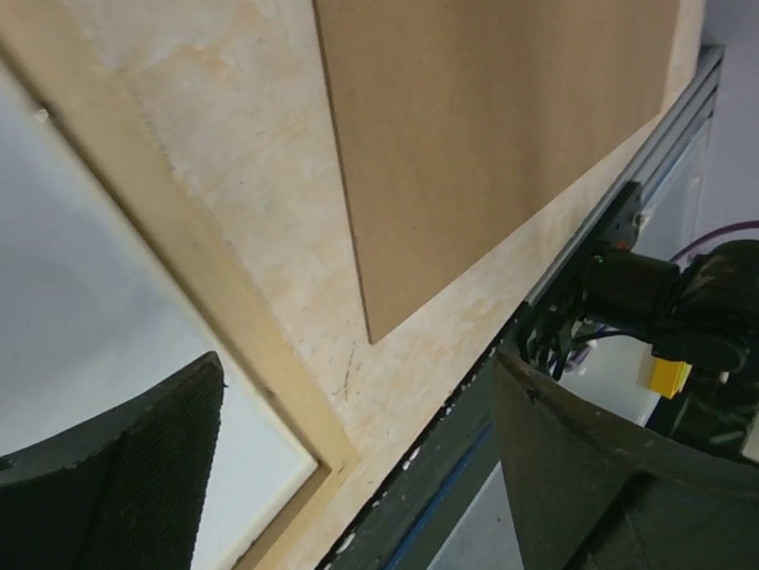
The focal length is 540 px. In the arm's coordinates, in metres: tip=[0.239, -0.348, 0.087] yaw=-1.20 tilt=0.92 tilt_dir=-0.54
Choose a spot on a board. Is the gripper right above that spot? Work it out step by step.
Board: at (492, 92)
Going straight down, the gripper lands at: (227, 308)
Offset right in the image ~ 0.163 m
Offset up in the image ~ 0.073 m
Image right, in the arm's axes = (cos(yaw), sin(yaw)) = (cos(-1.20), sin(-1.20)) = (0.362, -0.932)
Image up, in the arm's axes = (-sin(yaw), cos(yaw)) = (0.932, 0.362)
Move = offset right * image right + offset up * image up = 0.163 * (0.362, -0.932) + 0.073 * (0.932, 0.362) = (0.127, -0.125) m
Target = tip + move = (0.239, -0.348) + (0.127, -0.125) = (0.366, -0.473) m
Length of the move = sqrt(0.127**2 + (-0.125)**2) = 0.178 m
Lined up (within 0.02 m)? 0.178 >= 0.02, so no
